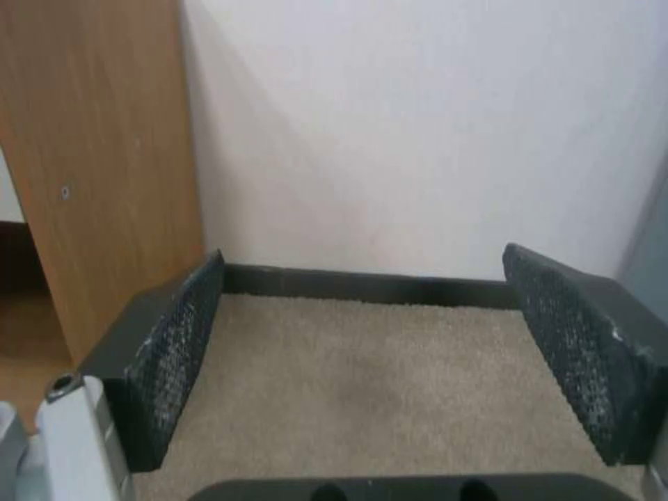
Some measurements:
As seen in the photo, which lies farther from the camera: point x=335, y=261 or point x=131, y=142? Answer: point x=335, y=261
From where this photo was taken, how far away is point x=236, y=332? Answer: ~632 mm
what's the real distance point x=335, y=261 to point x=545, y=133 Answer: ~428 mm
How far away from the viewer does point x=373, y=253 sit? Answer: ~697 mm
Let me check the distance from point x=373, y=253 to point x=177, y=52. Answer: ~438 mm
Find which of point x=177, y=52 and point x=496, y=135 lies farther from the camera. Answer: point x=496, y=135
